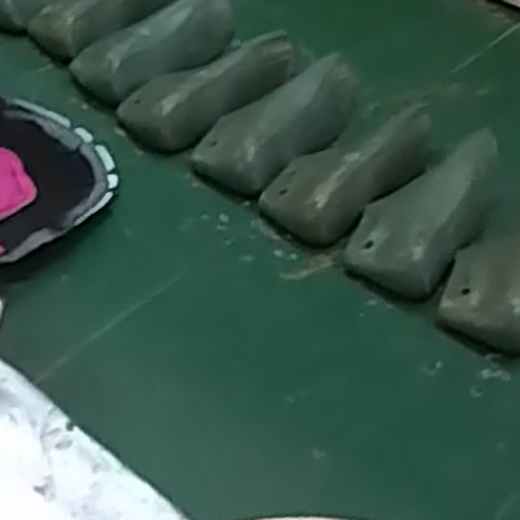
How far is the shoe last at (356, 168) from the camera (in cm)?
85.5
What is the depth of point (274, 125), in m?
0.875
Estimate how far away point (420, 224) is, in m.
0.785
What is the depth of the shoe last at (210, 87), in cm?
93.1
